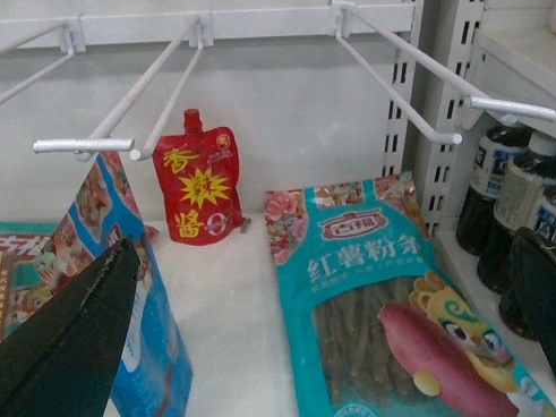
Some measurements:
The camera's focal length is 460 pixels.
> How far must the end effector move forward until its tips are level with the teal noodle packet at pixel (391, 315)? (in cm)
21 cm
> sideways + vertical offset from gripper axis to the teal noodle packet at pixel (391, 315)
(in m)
0.09 m right, then 0.26 m down
